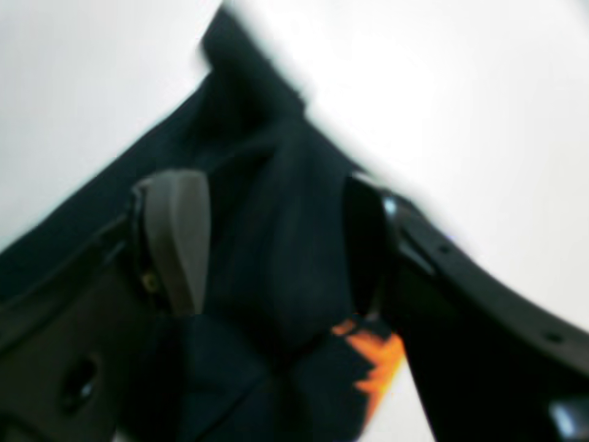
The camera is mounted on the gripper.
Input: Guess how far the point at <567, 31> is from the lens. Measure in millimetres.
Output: 367 millimetres
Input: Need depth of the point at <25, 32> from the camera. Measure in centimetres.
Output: 23.3 centimetres
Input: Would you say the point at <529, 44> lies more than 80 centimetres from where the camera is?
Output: no
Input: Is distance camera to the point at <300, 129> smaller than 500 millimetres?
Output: yes
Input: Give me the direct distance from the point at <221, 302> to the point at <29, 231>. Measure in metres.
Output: 0.134 metres
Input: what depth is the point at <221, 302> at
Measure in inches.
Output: 8.7 inches
